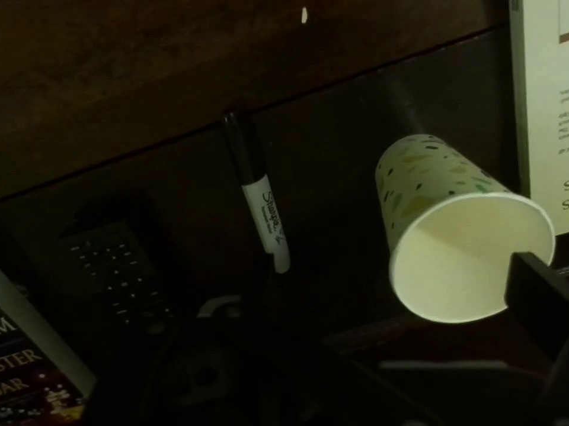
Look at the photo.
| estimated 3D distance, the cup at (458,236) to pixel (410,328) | 178 mm |
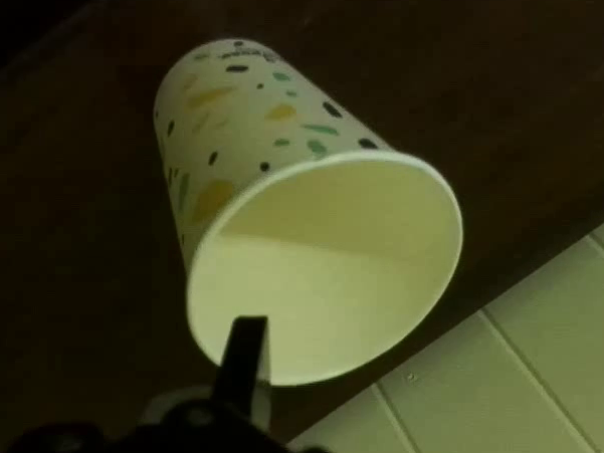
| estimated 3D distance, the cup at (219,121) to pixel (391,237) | 68 mm |
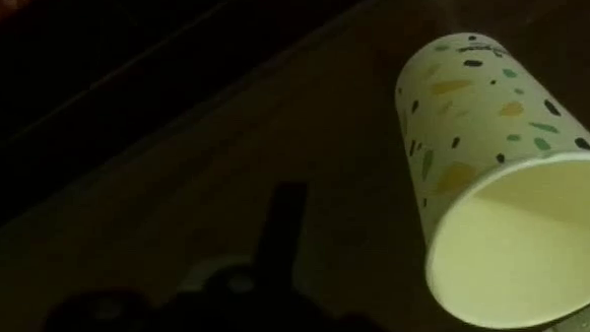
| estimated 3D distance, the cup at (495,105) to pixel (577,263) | 78 mm |
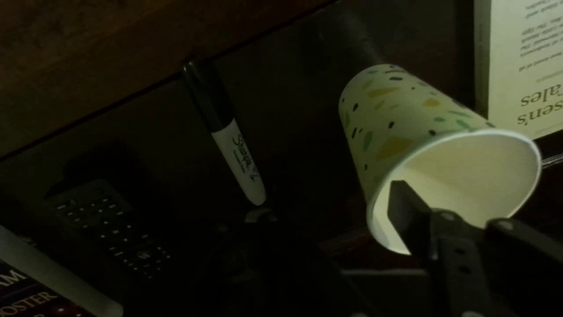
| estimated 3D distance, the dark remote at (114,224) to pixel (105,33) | 144 mm |
